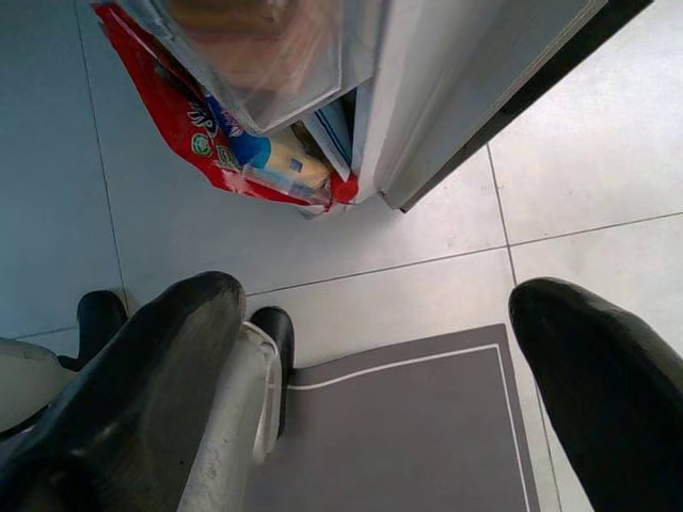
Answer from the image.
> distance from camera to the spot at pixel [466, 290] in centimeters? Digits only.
65.2
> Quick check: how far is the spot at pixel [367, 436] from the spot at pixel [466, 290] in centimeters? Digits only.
26.1
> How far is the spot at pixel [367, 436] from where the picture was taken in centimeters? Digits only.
63.2
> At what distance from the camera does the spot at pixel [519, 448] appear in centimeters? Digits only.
63.2
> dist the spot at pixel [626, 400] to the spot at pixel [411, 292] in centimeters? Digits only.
58.7
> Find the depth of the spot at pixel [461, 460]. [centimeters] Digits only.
63.4
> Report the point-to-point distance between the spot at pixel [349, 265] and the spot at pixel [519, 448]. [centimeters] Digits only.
36.7
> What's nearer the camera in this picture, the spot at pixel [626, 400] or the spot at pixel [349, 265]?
spot at pixel [626, 400]
